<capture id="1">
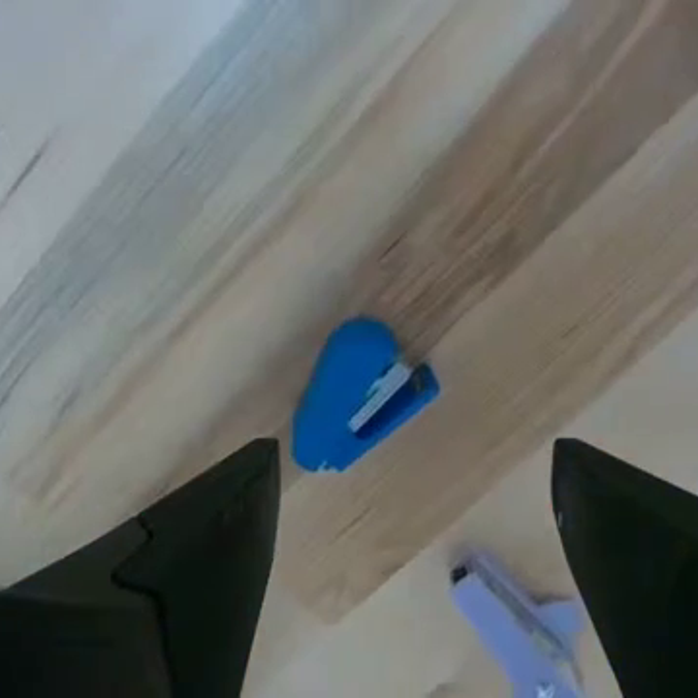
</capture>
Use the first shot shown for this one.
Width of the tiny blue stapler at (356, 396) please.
0.025 m
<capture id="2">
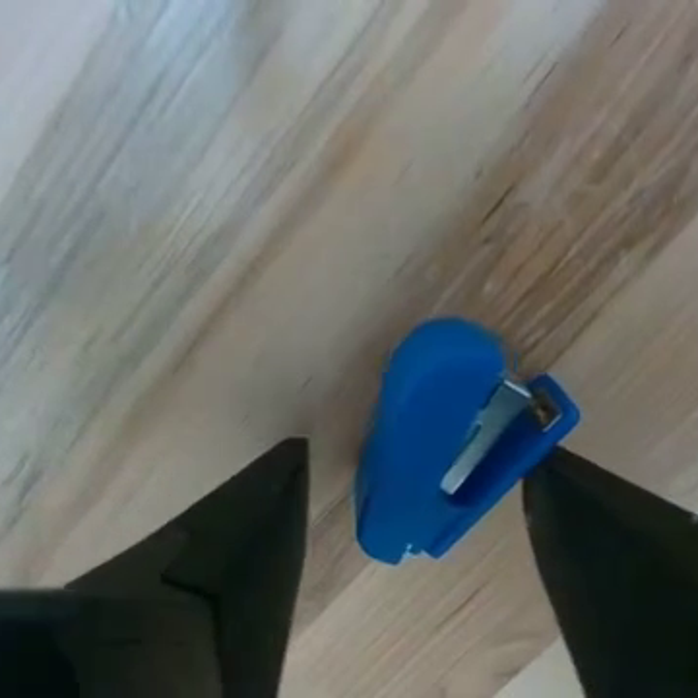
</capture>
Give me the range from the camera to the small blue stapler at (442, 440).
0.099 m
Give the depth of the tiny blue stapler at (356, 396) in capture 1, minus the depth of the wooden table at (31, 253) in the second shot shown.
0.052 m
